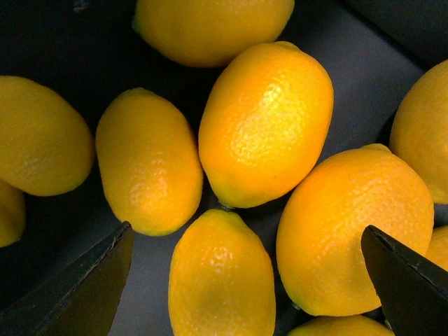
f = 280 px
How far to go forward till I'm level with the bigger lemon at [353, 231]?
11 millimeters

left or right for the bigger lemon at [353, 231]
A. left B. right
B. right

